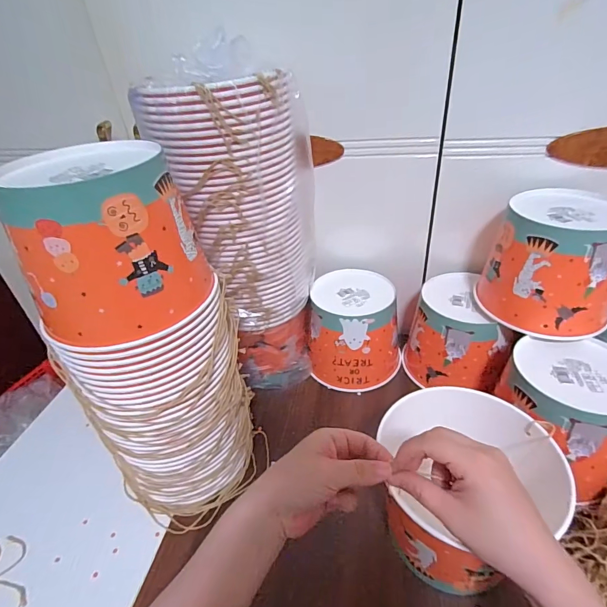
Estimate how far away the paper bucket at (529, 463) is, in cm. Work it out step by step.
Opposite edges: (465, 388), (465, 596)
True span ≈ 21.2 cm
Span in the image = 596 − 388 = 208 px
Focal length ≈ 380 px
Depth = focal length × true span / span in the image = 380 × 21.2 / 208 = 38.7 cm
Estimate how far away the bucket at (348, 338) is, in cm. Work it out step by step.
Opposite edges: (354, 268), (354, 393)
True span ≈ 20.1 cm
Span in the image = 393 − 268 = 125 px
Depth = focal length × true span / span in the image = 380 × 20.1 / 125 = 61.1 cm
